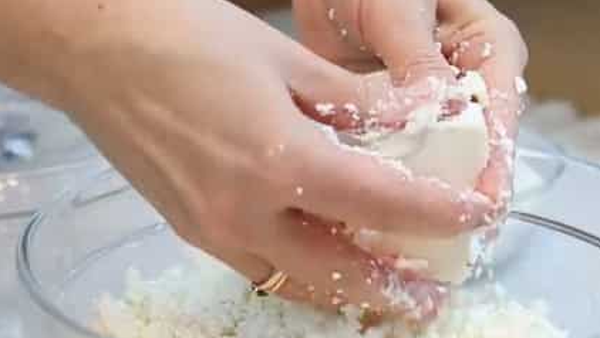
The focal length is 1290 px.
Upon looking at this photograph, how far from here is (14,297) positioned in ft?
2.77

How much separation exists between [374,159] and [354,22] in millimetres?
230

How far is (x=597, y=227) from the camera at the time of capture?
0.73m

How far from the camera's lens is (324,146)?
19.7 inches

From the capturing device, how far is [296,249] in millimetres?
531

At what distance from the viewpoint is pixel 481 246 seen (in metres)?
0.60

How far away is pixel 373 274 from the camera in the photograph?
554 millimetres

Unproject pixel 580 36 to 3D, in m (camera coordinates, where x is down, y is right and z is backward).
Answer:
(-0.14, 0.30, -1.37)

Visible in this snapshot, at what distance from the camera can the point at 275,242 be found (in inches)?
20.8

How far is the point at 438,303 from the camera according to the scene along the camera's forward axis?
23.5 inches

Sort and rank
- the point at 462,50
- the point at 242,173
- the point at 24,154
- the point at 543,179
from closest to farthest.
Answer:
the point at 242,173 → the point at 462,50 → the point at 543,179 → the point at 24,154

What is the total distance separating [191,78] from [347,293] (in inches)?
4.6

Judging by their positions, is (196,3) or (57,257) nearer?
(196,3)

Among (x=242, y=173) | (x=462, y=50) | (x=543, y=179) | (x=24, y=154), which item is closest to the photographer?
(x=242, y=173)

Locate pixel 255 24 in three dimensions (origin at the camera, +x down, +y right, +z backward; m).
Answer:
(-0.06, -0.02, -0.53)

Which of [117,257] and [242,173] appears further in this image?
[117,257]

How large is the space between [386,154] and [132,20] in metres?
0.12

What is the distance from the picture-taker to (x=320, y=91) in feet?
1.79

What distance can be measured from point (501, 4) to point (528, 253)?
2.50 ft

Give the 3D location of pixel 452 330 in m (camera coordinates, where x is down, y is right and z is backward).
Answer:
(0.08, 0.07, -0.61)

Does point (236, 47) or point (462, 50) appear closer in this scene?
point (236, 47)

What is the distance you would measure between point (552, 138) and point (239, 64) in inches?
29.7

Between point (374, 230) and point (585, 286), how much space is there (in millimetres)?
234
